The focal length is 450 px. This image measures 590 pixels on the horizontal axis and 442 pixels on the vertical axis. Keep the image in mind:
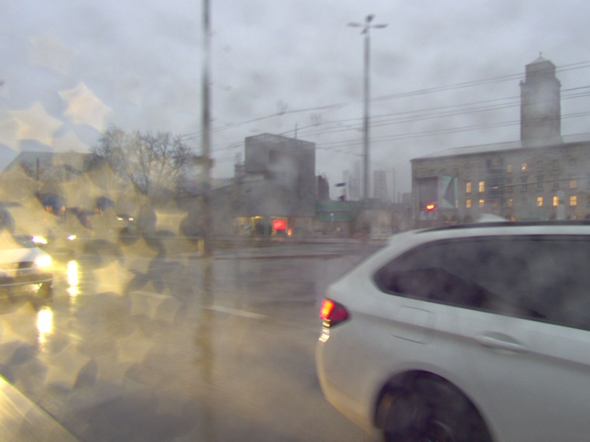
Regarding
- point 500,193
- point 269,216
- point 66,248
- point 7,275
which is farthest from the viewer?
point 269,216

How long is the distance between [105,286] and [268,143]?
50771 mm

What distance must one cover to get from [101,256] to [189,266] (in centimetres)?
914

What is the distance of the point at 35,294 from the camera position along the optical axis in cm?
1158

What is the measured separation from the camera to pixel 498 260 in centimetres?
233

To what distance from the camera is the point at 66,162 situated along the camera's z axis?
1205 inches

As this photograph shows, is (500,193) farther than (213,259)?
Yes

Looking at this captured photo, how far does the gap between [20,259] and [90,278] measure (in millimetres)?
2278

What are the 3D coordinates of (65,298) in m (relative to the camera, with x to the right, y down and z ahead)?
(-4.75, 1.56, 9.99)

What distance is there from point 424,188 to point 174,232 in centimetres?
4150

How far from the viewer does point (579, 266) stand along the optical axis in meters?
2.04

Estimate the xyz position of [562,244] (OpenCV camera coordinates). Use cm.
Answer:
(130, 11, 210)

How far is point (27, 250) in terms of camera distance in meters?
12.2

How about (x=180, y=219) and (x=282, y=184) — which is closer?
(x=282, y=184)

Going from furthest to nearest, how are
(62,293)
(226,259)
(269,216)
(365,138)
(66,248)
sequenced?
1. (269,216)
2. (365,138)
3. (66,248)
4. (226,259)
5. (62,293)

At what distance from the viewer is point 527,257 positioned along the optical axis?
7.24ft

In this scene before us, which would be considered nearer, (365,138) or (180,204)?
(365,138)

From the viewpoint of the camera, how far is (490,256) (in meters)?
2.29

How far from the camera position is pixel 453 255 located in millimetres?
2454

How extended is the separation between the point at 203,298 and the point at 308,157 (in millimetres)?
49022

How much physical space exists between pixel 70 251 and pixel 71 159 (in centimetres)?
984

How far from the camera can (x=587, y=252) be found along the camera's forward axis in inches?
78.3

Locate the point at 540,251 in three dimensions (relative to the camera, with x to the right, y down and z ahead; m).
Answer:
(1.22, 0.15, 2.15)
